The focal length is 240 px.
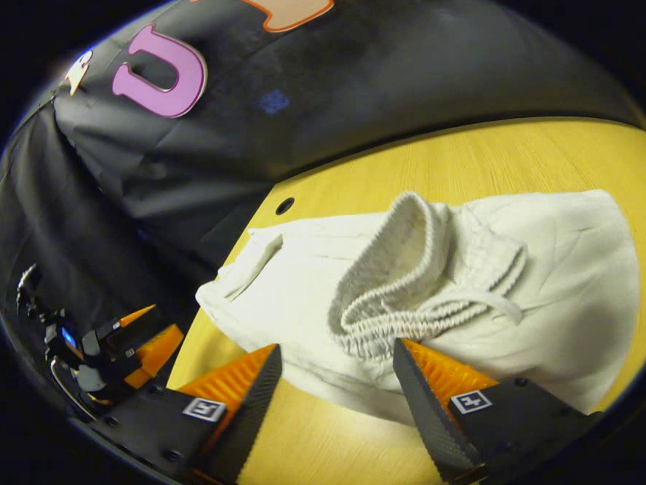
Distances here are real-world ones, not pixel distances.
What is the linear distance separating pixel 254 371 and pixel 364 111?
0.40 meters

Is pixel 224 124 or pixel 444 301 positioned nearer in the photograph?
pixel 444 301

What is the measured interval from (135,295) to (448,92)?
3.659 ft

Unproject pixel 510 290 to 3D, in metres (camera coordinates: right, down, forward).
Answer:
(0.128, 0.037, 0.119)

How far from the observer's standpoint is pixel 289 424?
0.558 ft

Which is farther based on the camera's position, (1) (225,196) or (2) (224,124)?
(1) (225,196)

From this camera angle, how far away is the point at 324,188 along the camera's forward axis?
0.43 meters

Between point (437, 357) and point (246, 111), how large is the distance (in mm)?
464

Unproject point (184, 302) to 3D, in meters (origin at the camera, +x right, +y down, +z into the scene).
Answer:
(-0.571, 0.271, 0.807)

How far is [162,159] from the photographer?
402 mm

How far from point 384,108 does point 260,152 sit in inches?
10.48

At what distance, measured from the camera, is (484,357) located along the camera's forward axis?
0.10 metres

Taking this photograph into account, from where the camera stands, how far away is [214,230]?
58.0cm

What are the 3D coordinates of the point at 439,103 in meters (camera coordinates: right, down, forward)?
(0.175, -0.247, 0.268)

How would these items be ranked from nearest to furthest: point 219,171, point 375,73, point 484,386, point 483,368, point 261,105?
point 484,386 < point 483,368 < point 375,73 < point 261,105 < point 219,171

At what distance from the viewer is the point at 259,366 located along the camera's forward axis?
0.11 meters

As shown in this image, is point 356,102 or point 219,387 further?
point 356,102

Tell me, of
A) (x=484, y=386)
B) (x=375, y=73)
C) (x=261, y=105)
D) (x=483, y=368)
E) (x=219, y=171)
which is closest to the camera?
(x=484, y=386)

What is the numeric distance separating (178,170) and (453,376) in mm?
590

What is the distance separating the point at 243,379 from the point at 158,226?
612 mm

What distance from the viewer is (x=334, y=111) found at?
1.080 ft

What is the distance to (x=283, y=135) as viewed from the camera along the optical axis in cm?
40.1

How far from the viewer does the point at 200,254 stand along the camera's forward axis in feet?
2.12
